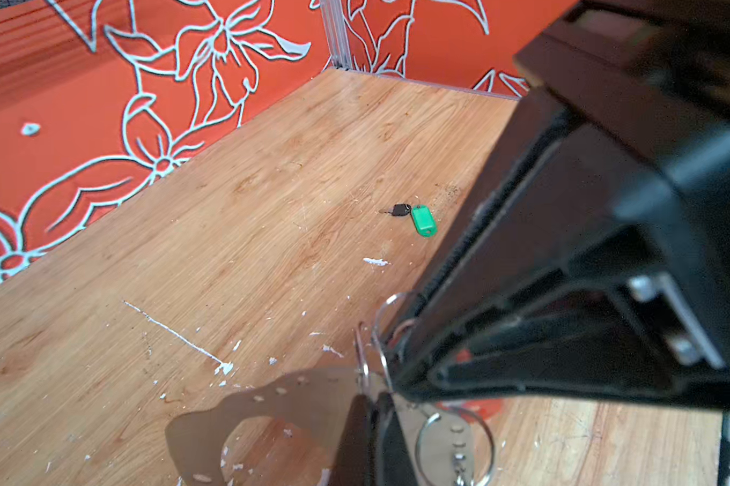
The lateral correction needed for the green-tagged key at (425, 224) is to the right.
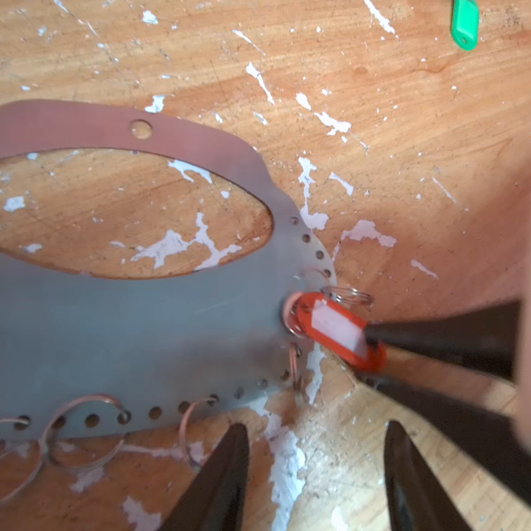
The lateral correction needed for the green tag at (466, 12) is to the right.
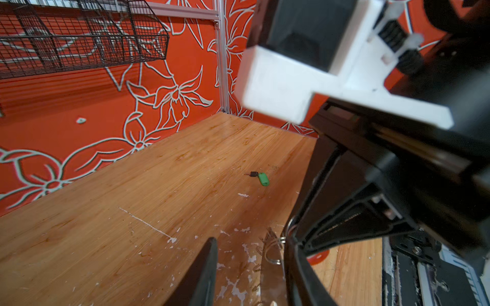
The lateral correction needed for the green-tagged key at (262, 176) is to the right.
